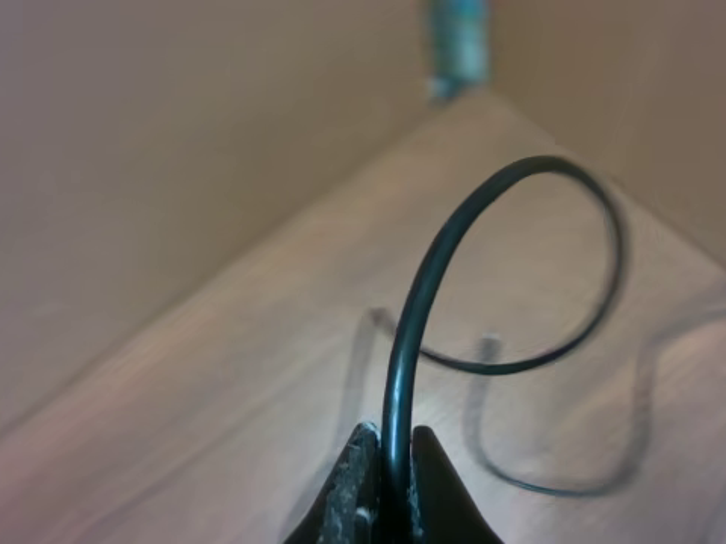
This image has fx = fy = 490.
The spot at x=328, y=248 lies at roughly 58 centimetres from the camera.
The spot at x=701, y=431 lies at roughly 41 centimetres from the camera.
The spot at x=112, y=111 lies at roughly 41 centimetres from the camera.
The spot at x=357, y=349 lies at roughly 52 centimetres from the camera.
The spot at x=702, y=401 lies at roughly 42 centimetres from the camera.
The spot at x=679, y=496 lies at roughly 40 centimetres from the camera.
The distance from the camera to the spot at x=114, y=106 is 41 centimetres.
